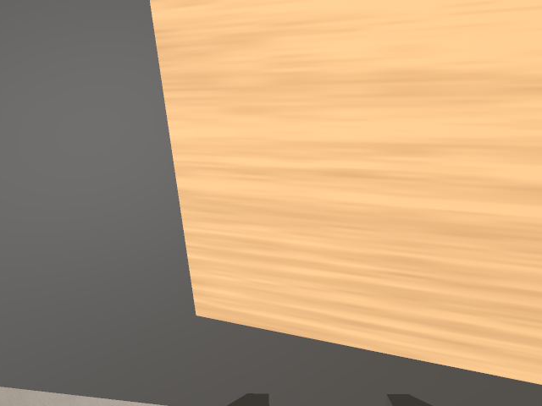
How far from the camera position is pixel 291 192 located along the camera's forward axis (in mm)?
308

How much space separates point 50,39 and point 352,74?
0.209m

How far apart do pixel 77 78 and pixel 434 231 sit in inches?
9.69

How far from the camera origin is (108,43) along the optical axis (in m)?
0.331

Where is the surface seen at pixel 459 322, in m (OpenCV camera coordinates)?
(0.102, 0.065, 0.289)

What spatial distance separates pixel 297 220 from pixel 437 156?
8.9 centimetres

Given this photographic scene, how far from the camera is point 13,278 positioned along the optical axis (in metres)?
0.459

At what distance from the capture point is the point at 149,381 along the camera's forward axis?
42.4 cm

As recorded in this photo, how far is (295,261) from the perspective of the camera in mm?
323

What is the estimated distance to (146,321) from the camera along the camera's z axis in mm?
402

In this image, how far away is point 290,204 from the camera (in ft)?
1.020

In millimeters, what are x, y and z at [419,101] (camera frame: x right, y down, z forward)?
(73, -49, 260)

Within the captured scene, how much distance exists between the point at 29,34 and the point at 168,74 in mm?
115

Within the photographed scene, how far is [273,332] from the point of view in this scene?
13.80 inches

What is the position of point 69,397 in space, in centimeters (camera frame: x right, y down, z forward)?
(-70.2, 68.1, 184.5)

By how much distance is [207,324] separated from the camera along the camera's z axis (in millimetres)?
375

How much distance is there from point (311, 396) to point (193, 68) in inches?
8.83
